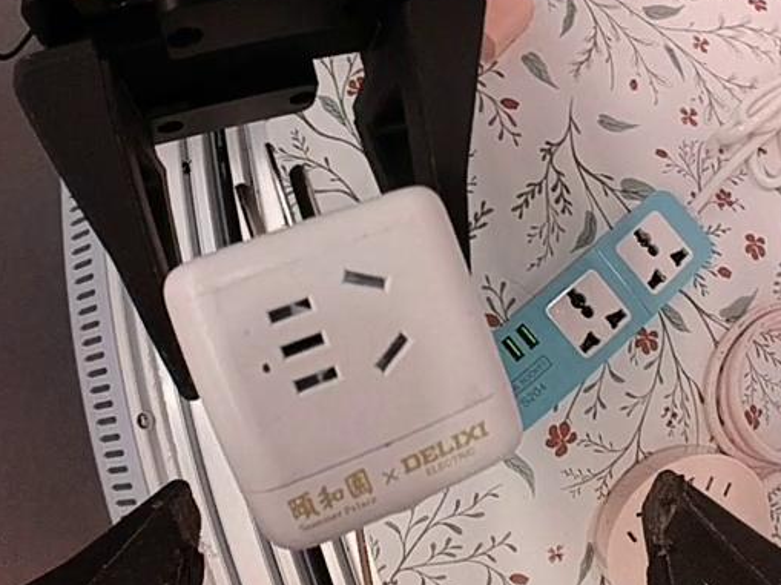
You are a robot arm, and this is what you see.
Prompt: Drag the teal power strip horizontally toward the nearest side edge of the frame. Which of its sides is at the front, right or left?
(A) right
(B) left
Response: A

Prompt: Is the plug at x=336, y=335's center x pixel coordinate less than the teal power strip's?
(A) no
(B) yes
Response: B

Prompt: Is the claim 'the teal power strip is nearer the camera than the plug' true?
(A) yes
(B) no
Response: B

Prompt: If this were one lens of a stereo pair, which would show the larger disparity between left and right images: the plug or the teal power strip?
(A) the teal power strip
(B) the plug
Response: B

